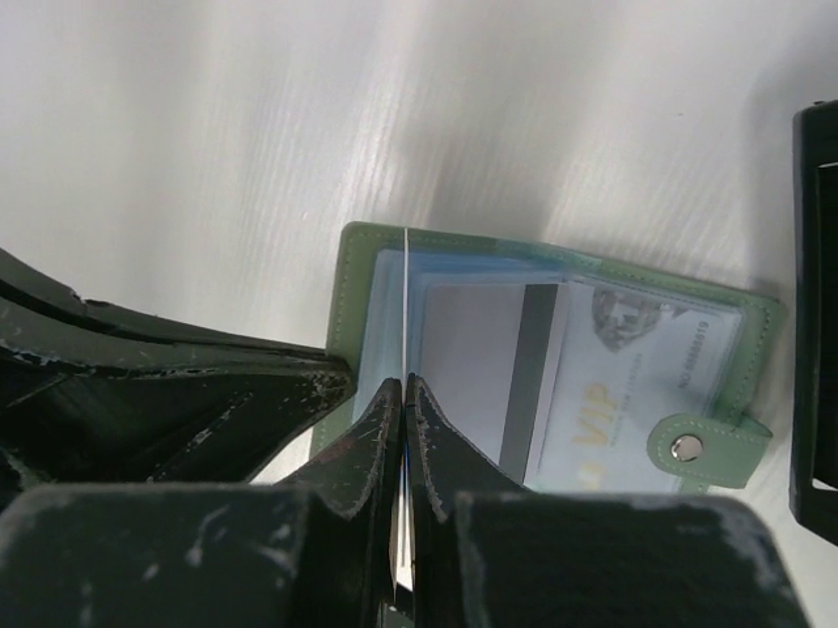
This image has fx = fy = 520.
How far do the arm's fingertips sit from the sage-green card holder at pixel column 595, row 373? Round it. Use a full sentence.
The Euclidean distance from the gripper fingertips to the sage-green card holder at pixel column 595, row 373 is 0.08 meters.

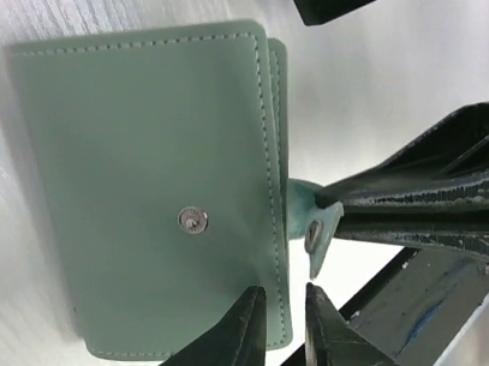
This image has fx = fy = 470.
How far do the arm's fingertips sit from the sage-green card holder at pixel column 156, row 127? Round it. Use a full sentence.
The Euclidean distance from the gripper fingertips to the sage-green card holder at pixel column 156, row 127 is 0.06 meters.

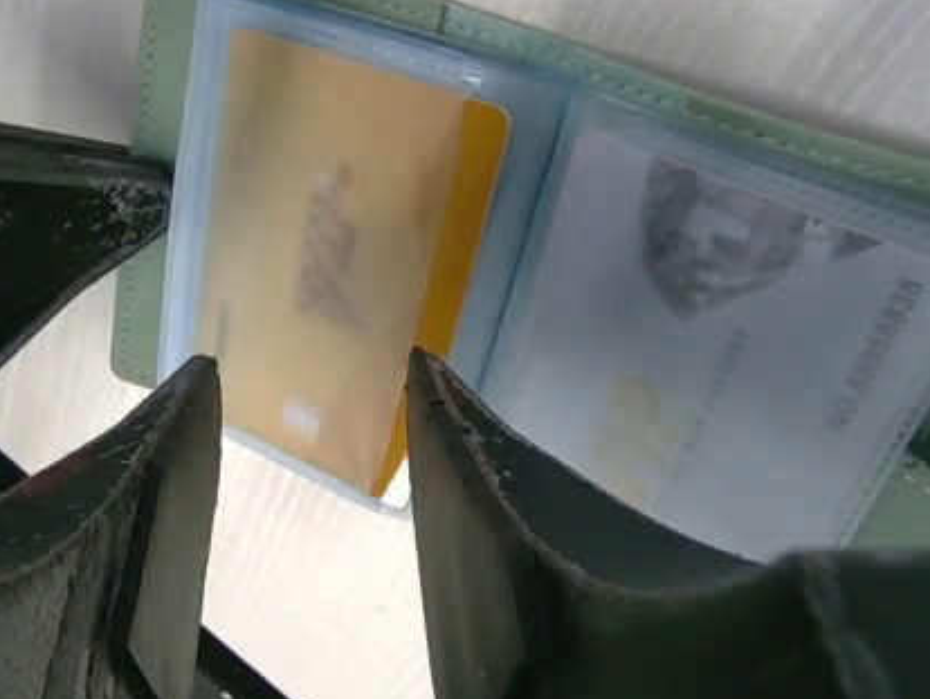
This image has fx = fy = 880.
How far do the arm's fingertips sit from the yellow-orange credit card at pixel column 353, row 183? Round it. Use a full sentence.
The Euclidean distance from the gripper fingertips to the yellow-orange credit card at pixel column 353, row 183 is 0.04 meters.

